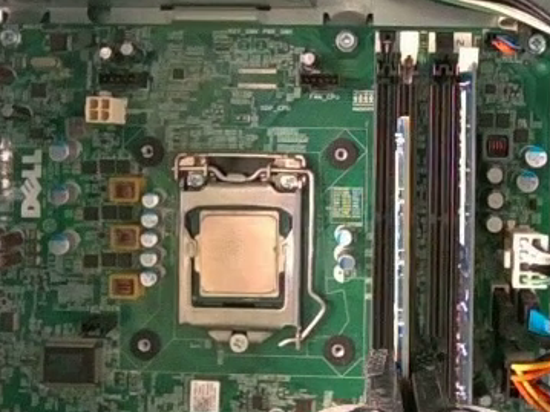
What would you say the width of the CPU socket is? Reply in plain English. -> 4.9 cm wide.
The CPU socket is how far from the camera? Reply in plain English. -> I'd say 23.0 cm.
